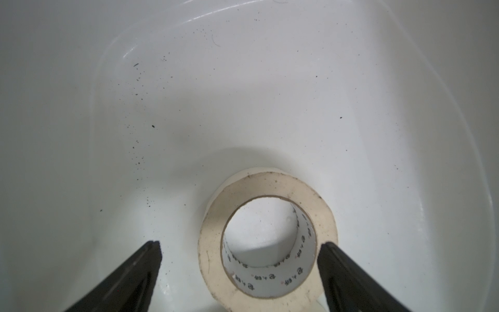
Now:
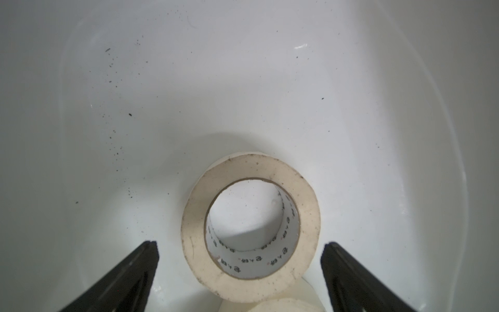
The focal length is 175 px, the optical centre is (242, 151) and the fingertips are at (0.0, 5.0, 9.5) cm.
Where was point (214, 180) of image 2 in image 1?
[233, 195]
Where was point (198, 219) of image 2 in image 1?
[215, 234]
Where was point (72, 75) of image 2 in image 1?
[102, 87]
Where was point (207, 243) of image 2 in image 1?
[223, 258]
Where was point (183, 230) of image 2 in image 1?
[200, 244]
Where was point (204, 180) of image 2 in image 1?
[223, 195]
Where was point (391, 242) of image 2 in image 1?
[409, 268]
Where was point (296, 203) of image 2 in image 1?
[313, 223]
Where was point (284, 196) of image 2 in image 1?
[301, 215]
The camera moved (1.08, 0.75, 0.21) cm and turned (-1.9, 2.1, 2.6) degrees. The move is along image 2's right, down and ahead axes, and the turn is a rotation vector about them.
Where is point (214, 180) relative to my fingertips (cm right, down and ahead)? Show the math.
Same point in image 1: (233, 195)
Lens distortion: small
Without the rotation = (233, 195) rotated by (1.9, -2.1, -2.6) degrees = (229, 189)
Parallax in x = 229 − 214 = 15 px
Pixels from centre = 229 − 242 = -13 px
Depth = (focal length × move right − pixels from centre × move ahead) ÷ parallax = (175 × 1.08 − (-13) × 0.21) ÷ 15 = (189 − (-2.73)) ÷ 15 = 191.73 ÷ 15 = 12.8 cm
Right of the camera ≈ -2.0 cm
Down from the camera ≈ 1.9 cm
Offset = (right, down, depth) − fingertips = (-2.0, 1.9, 12.8) − (0.0, 5.0, 9.5) = (-2.0, -3.1, 3.3) cm
Would closing now pinch that exact spot? no
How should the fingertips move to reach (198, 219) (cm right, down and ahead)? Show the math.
Same point in image 1: (215, 234)
Lens distortion: small
Without the rotation = (215, 234) rotated by (1.9, -2.1, -2.6) degrees = (212, 229)
Parallax in x = 212 − 198 = 14 px
Pixels from centre = 212 − 242 = -30 px
Depth = (focal length × move right − pixels from centre × move ahead) ÷ parallax = (175 × 1.08 − (-30) × 0.21) ÷ 14 = (189 − (-6.3)) ÷ 14 = 195.3 ÷ 14 = 14.0 cm
Right of the camera ≈ -3.5 cm
Down from the camera ≈ 5.1 cm
Offset = (right, down, depth) − fingertips = (-3.5, 5.1, 14.0) − (0.0, 5.0, 9.5) = (-3.5, 0.1, 4.5) cm
Would closing now pinch that exact spot? no
